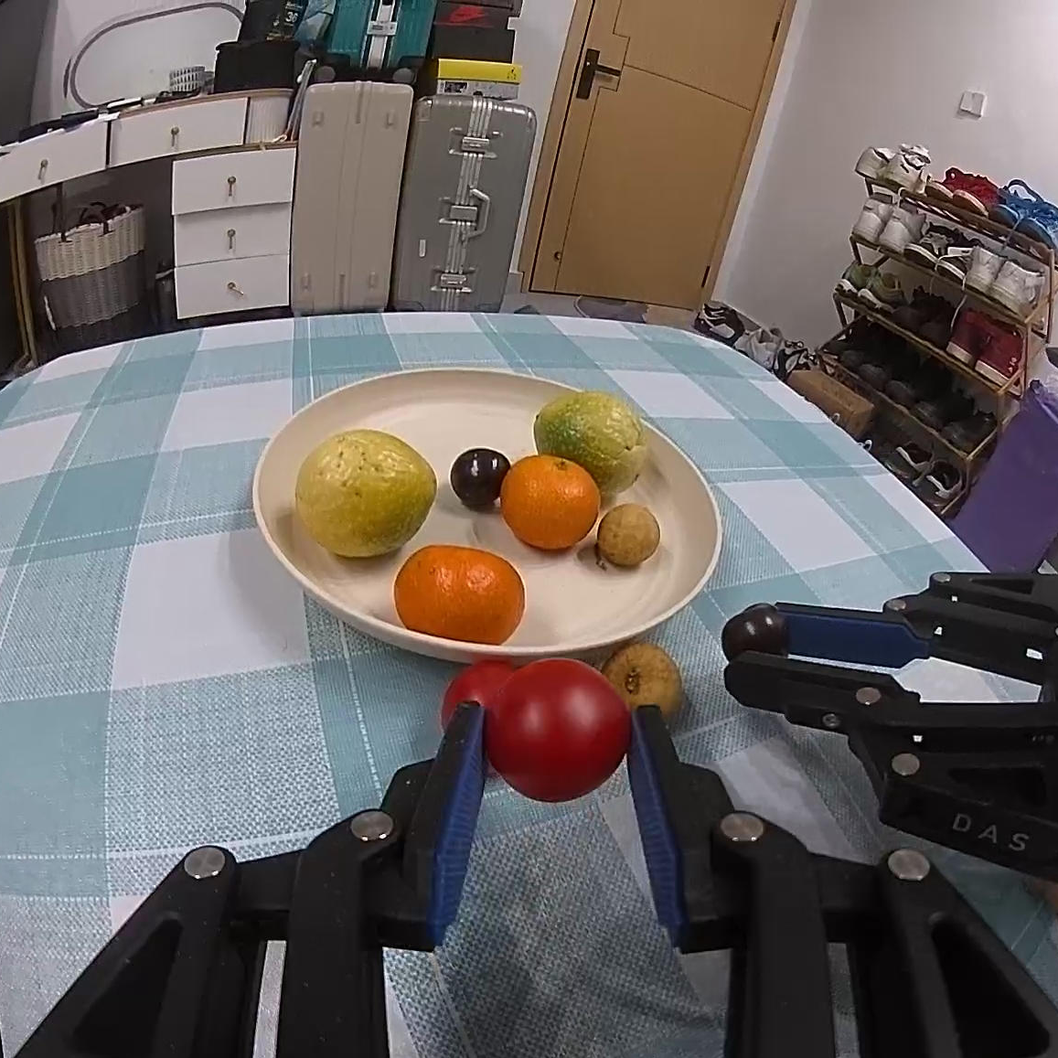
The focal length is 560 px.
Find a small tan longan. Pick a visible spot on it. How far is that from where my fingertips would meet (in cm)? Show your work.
Where the fingertips would meet: at (556, 719), depth ≈ 13.1 cm
Small tan longan: at (628, 534), depth ≈ 25.6 cm
Forward = object depth - fingertip depth = 25.6 - 13.1 = 12.5 cm
Right of the fingertips ≈ 3.3 cm
Down from the fingertips ≈ -5.2 cm
Total distance = sqrt(forward^2 + right^2 + down^2) = sqrt(12.5^2 + 3.3^2 + (-5.2)^2) = 13.9 cm
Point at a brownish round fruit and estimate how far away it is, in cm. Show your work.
Location: (641, 677)
Edge pixels: (624, 648), (675, 714)
Size in the image = sqrt((675 - 624)^2 + (714 - 648)^2) = 83 px
Physical size ≈ 3.0 cm
Depth = focal length * physical size / size in the image = 560 * 3.0 / 83 = 20.2 cm
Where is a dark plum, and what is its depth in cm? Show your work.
Location: (477, 477)
Edge pixels: (466, 506), (487, 448)
Size in the image = sqrt((487 - 466)^2 + (506 - 448)^2) = 62 px
Physical size ≈ 3.0 cm
Depth = focal length * physical size / size in the image = 560 * 3.0 / 62 = 27.1 cm
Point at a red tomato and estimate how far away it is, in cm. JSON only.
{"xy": [473, 685], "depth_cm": 17.4}
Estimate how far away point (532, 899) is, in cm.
15.4
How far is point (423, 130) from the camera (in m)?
1.208
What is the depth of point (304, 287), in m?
1.476
